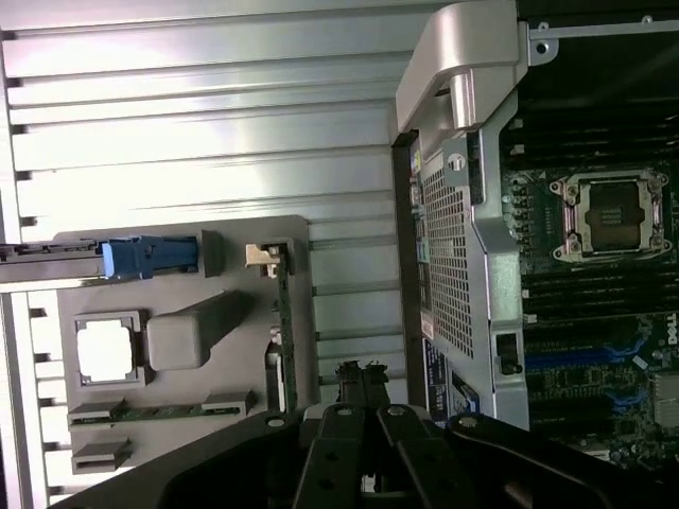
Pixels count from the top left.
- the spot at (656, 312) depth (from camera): 35.1 centimetres
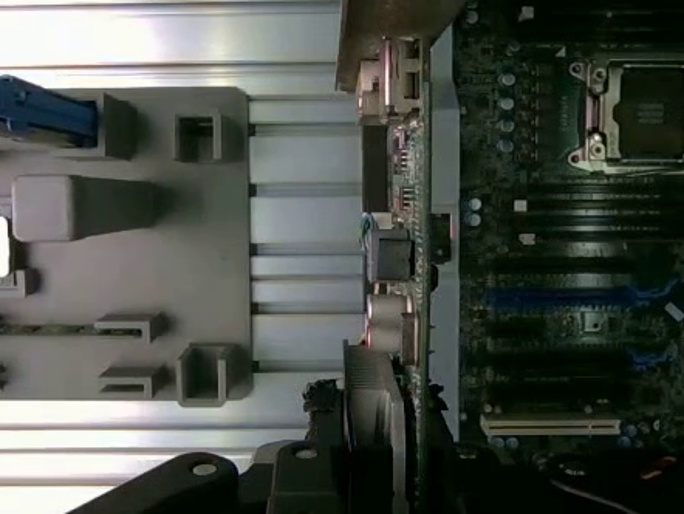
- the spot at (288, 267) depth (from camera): 41.0 centimetres
